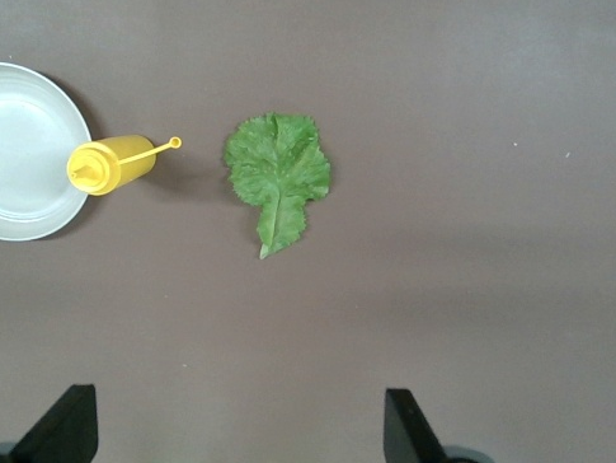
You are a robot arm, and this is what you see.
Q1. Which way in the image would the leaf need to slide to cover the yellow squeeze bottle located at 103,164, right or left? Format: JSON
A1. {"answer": "left"}

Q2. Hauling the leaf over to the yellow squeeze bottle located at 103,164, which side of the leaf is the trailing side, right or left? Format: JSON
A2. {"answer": "right"}

